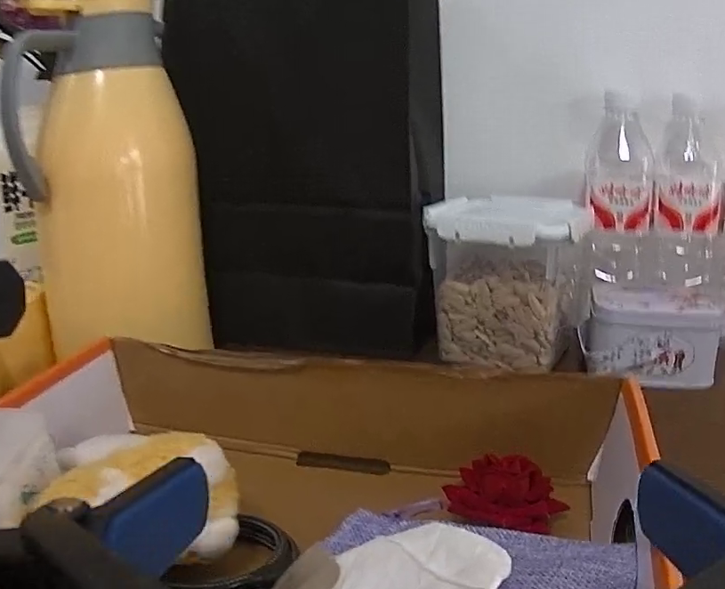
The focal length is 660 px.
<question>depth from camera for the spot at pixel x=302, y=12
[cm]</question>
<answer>52.1</answer>
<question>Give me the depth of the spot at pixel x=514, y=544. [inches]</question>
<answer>10.0</answer>
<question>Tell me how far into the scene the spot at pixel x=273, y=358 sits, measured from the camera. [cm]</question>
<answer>39.2</answer>
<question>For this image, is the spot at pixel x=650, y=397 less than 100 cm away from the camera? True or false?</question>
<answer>True.</answer>
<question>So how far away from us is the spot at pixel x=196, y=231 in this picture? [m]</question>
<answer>0.530</answer>
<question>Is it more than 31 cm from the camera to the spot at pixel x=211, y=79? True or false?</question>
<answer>True.</answer>
